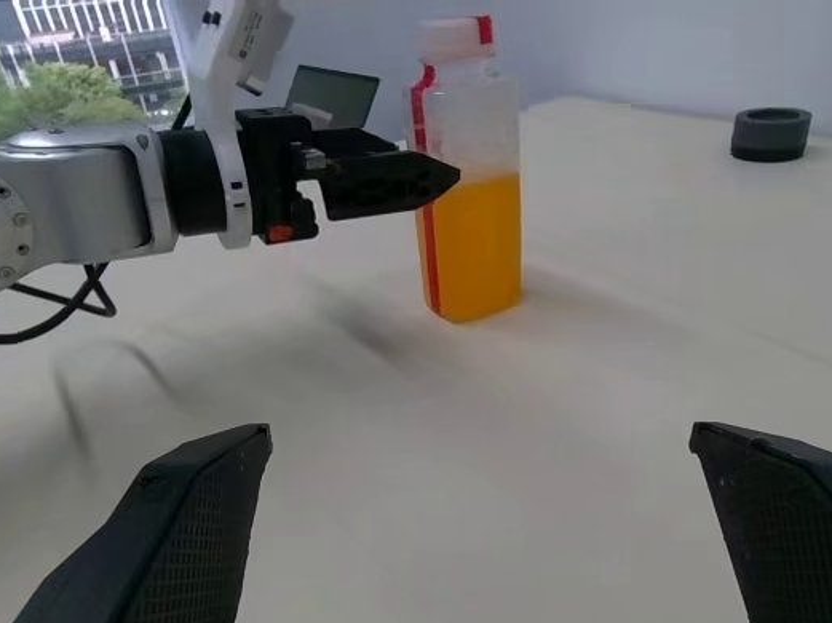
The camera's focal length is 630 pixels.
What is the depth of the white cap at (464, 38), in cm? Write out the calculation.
True size ≈ 3.7 cm
Edges: (421, 43), (492, 36)
Size in pixels = √((492 − 421)² + (43 − 36)²) = 71 px
Distance from the camera = focal length × true size ÷ size in pixels = 630 × 3.7 ÷ 71 = 32.8 cm
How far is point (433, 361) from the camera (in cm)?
34.8
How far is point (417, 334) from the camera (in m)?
0.378
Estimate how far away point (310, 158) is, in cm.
29.9
